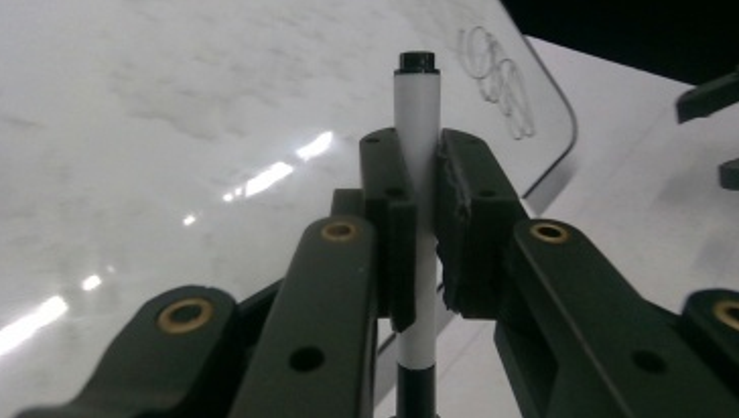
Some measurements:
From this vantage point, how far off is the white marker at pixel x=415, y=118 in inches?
4.1 inches
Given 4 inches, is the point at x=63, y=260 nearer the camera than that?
No
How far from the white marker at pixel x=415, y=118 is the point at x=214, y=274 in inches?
4.9 inches
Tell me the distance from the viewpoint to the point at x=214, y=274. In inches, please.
7.5 inches
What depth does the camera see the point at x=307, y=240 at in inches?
3.1 inches
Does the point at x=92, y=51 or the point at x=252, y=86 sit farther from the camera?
The point at x=252, y=86
